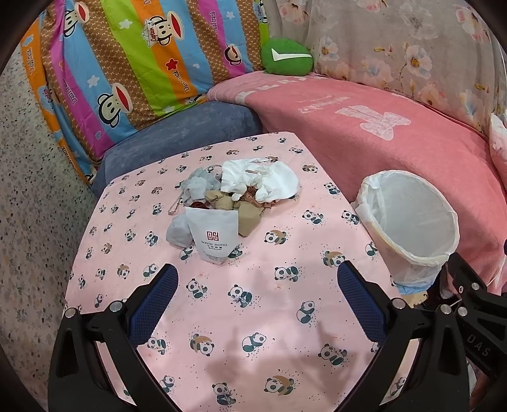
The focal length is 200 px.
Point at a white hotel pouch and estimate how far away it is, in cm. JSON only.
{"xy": [214, 229], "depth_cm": 24.5}
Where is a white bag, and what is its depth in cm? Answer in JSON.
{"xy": [409, 219], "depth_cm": 40.7}
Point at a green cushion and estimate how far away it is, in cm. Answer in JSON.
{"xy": [275, 57], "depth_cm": 99.8}
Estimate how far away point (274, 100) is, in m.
0.687
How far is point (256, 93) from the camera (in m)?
0.779
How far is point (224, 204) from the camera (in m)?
0.337
